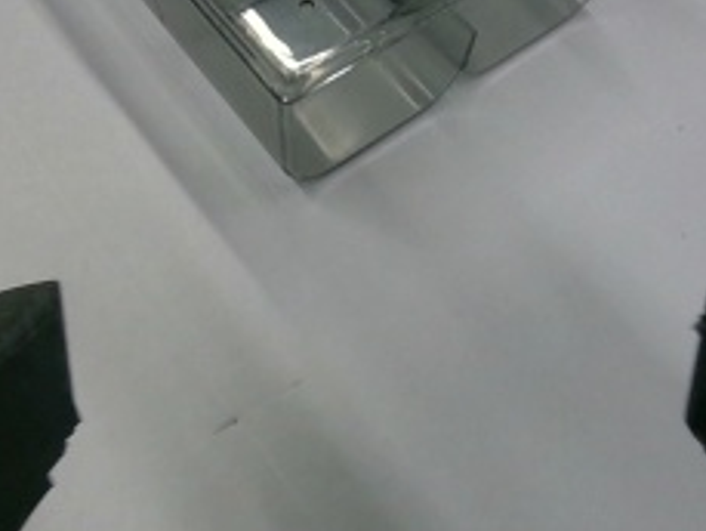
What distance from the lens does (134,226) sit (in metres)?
0.178

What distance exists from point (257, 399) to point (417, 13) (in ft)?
0.323

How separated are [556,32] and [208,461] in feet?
0.535

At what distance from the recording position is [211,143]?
0.189 meters

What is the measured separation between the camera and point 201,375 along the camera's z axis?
0.164m

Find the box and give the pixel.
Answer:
(349, 38)

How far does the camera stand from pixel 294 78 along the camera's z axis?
14.4 centimetres

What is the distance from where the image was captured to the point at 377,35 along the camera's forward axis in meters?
0.150

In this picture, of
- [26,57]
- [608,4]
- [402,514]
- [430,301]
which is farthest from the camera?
[608,4]

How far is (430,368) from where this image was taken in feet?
0.552

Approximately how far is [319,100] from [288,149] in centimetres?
1.7

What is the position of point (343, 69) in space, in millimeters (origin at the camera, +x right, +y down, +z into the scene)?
(-2, -43, 146)

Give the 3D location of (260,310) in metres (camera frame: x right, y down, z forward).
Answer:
(-0.024, 0.011, 0.171)

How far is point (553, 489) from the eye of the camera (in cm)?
16.0

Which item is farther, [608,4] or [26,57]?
[608,4]

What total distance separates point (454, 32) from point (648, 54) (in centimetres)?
7.7

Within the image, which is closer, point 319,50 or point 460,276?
point 460,276

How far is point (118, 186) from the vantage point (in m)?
0.182
